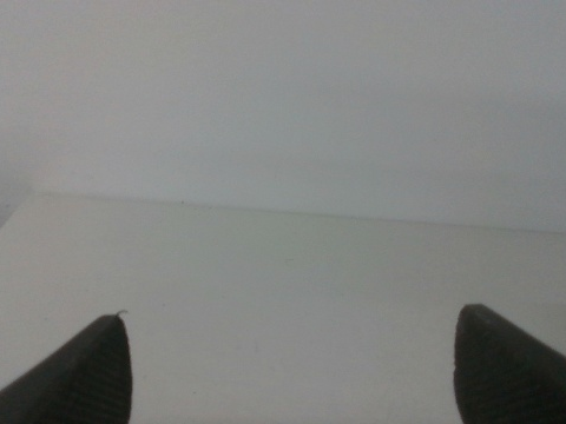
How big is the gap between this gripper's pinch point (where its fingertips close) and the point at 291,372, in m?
0.29

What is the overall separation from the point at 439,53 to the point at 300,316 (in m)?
0.32

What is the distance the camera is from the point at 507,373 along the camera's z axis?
0.09 metres

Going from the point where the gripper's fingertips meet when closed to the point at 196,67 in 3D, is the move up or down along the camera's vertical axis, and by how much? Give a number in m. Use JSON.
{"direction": "up", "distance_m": 0.184}

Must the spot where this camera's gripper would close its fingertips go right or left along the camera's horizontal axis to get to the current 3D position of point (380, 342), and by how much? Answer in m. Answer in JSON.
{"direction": "right", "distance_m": 0.079}

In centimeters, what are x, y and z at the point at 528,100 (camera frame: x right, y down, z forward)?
(27.7, -12.6, 61.1)

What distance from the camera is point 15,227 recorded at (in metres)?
0.54

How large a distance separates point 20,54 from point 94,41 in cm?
7.8

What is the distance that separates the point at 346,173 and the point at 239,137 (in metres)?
0.13

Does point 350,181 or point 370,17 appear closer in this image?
point 370,17

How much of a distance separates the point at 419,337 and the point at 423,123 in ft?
0.86

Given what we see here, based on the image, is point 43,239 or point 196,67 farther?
point 196,67

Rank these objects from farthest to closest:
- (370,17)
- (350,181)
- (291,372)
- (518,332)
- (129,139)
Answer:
(350,181), (129,139), (370,17), (291,372), (518,332)

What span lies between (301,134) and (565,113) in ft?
1.00

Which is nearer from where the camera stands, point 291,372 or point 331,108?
point 291,372

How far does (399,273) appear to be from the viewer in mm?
552

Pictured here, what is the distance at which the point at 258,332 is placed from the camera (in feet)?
1.43

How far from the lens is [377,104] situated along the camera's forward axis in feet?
1.96

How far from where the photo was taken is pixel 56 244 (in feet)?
1.71

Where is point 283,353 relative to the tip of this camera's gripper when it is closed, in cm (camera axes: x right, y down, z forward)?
(-0.2, 8.0, 29.8)

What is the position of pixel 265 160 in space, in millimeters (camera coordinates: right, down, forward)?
(-20, -59, 615)

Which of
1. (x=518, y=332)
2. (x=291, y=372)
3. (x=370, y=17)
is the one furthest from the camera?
(x=370, y=17)

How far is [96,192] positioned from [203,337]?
0.910 feet

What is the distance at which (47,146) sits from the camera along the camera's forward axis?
59.0cm

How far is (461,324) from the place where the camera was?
11.4 cm

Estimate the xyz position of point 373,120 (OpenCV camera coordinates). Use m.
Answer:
(0.102, -0.103, 0.605)

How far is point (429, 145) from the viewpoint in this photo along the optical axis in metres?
0.62
